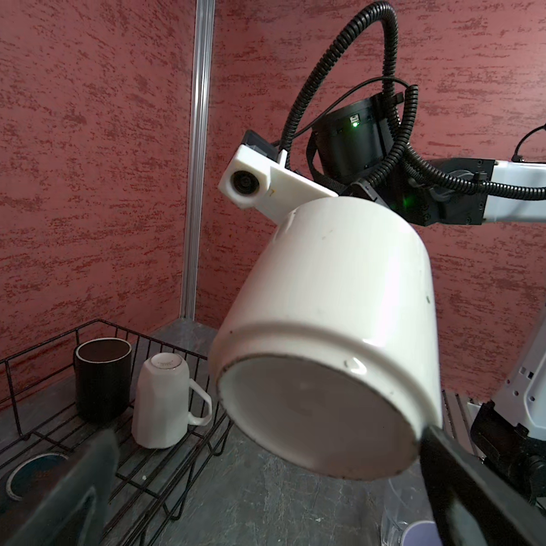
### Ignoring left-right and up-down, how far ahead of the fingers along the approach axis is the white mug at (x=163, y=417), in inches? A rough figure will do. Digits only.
10

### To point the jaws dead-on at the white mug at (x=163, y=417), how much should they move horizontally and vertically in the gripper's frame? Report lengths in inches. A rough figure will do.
left 6; down 11

